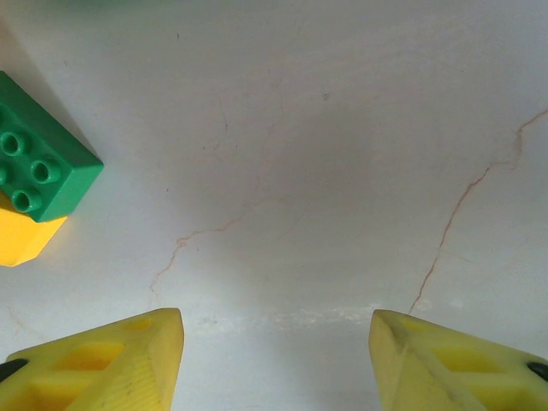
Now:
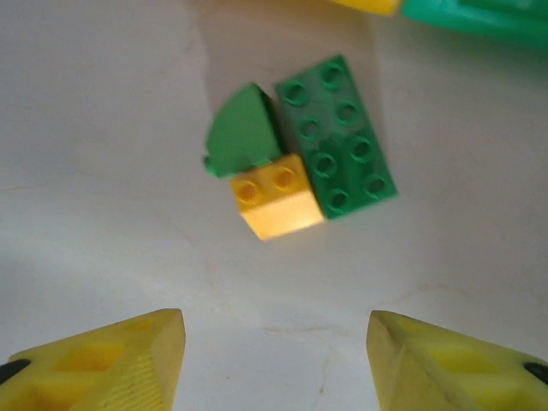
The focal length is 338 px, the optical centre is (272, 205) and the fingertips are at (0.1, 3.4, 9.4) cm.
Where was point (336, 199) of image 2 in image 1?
[24, 200]
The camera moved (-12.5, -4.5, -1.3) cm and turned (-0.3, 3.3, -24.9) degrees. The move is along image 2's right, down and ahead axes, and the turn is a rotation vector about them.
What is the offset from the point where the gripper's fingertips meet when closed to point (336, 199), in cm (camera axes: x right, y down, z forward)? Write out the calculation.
In image 1: (24, 200)
Lens distortion: small
Without the rotation = (24, 200) rotated by (0.3, -3.3, 24.9) degrees = (20, 85)
Shift in x = 20 - 336 = -316 px
Pixels from centre = 20 - 272 = -252 px
Depth = (focal length * move right - pixels from centre * move ahead) / shift = (338 * (-12.5) - (-252) * (-1.3)) / (-316) = (-4225 - 327.6) / (-316) = -4552.6 / (-316) = 14.4 cm
Right of the camera = (x - centre x) * depth / focal length = (336 - 272) * 14.4 / 338 = 2.7 cm
Down from the camera = (y - centre y) * depth / focal length = (199 - 205) * 14.4 / 338 = -0.3 cm
From the fingertips = (right, down, depth) - fingertips = (2.7, -0.3, 14.4) - (0.1, 3.4, 9.4) = (2.6, -3.7, 5.0) cm
Is that point where the fingertips would close? no
